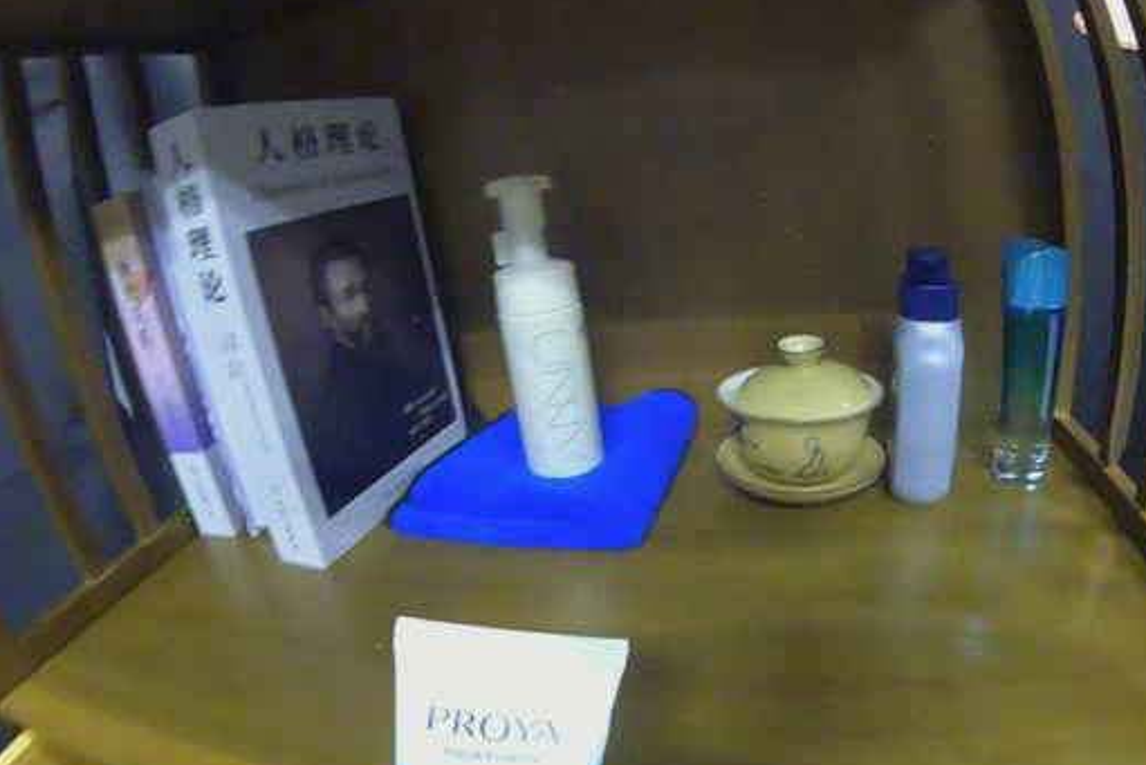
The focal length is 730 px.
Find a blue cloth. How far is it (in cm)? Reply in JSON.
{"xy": [476, 499], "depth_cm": 37.8}
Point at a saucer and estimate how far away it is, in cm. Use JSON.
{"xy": [745, 476], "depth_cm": 35.5}
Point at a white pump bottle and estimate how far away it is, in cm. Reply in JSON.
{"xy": [546, 353], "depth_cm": 36.7}
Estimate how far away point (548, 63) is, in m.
0.37
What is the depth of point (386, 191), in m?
0.39
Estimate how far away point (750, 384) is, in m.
0.35
